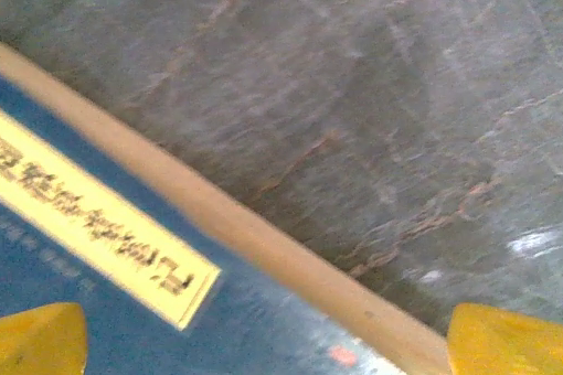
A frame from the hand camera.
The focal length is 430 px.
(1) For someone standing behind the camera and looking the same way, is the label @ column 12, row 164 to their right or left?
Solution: left
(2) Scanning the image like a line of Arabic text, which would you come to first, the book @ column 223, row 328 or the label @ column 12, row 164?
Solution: the book
